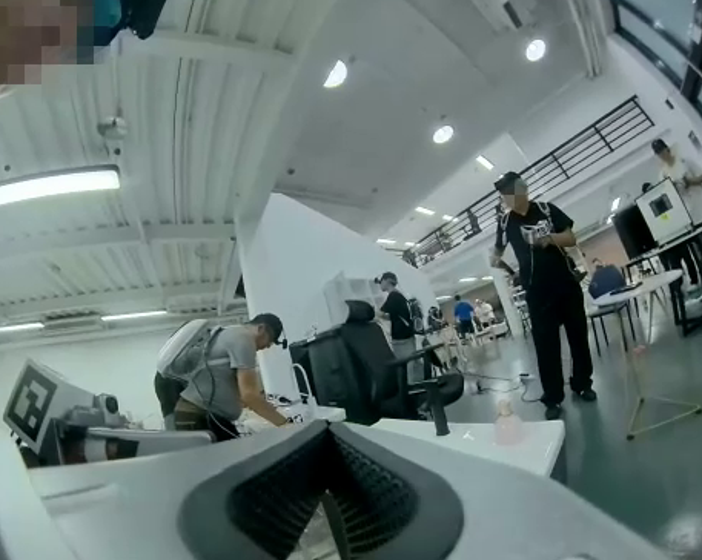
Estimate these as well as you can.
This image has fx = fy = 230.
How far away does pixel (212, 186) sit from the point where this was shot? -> Its depth is about 74.8 in.
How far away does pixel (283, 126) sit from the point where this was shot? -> Its depth is about 55.4 in.
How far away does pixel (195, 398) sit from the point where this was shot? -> Its depth is about 35.6 in.
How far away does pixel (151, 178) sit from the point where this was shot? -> Its depth is about 58.5 in.
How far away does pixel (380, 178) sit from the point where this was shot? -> Its depth is about 259.5 in.
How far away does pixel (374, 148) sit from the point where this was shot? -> Its depth is about 220.2 in.
